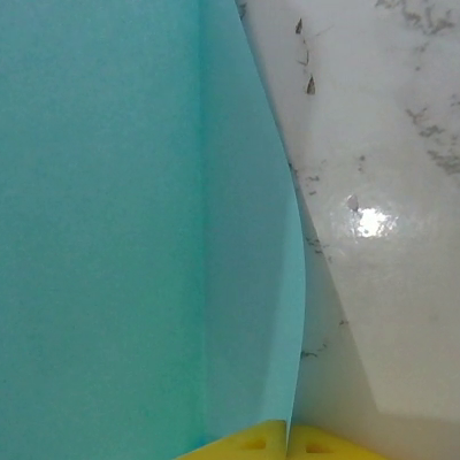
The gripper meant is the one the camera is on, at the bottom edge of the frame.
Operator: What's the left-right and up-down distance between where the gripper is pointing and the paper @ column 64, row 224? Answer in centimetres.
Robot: Left by 4.1 centimetres; up by 4.5 centimetres
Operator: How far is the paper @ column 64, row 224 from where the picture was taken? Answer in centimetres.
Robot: 8.3 centimetres
